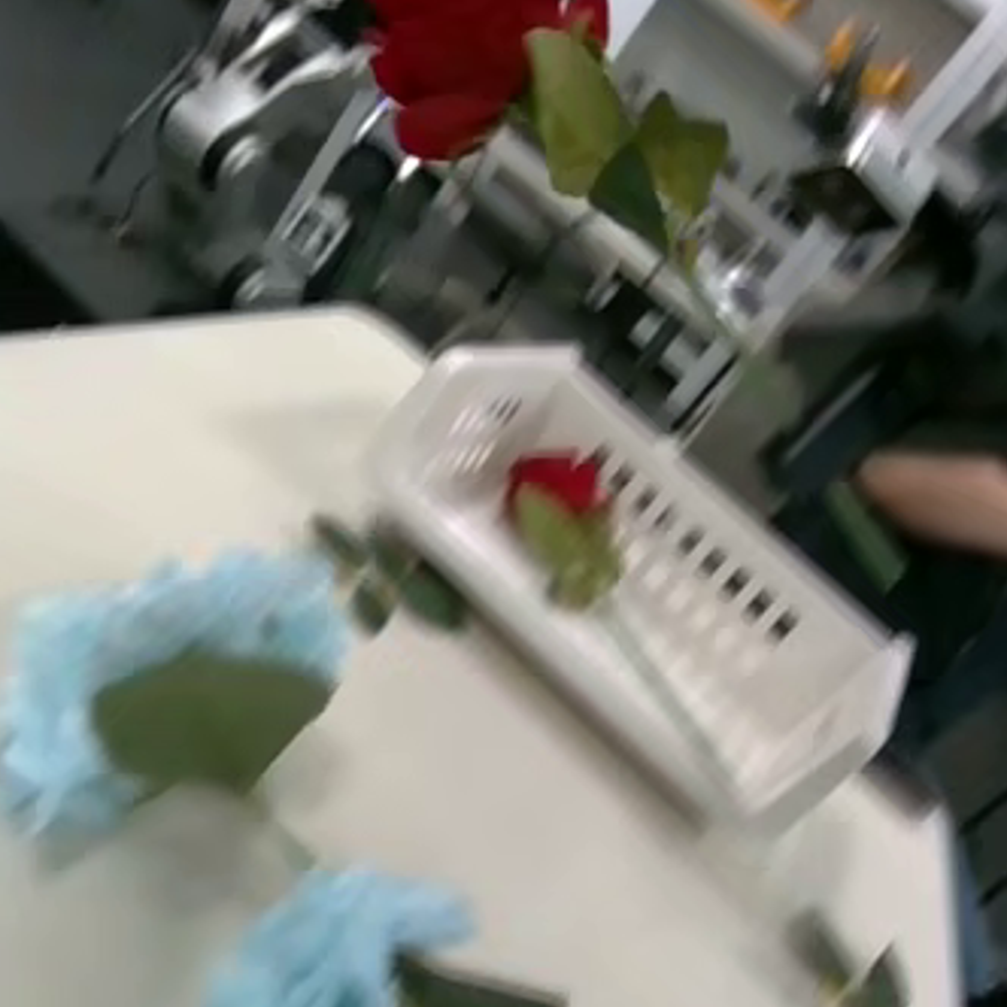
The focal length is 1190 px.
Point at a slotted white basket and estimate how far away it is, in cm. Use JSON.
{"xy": [723, 659], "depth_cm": 94.7}
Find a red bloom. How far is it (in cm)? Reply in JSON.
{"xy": [580, 483], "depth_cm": 92.0}
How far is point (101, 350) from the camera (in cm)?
76.3
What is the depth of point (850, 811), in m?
0.944
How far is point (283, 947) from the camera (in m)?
0.395
